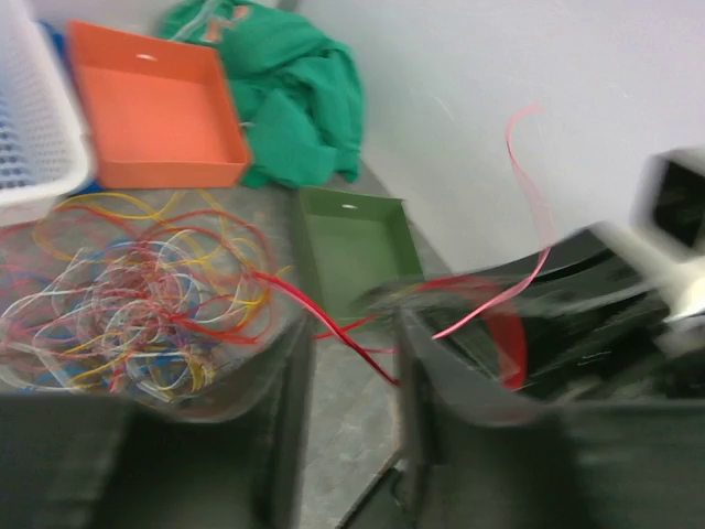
Query: Depth estimate for the white basket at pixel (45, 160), please. Answer in inches. Roughly is fine.
Result: 17 in
Query: To get my fingers lined up with the white basket, which way and how far do I move sideways? Answer in inches. Roughly is fine.
Result: left by 13 in
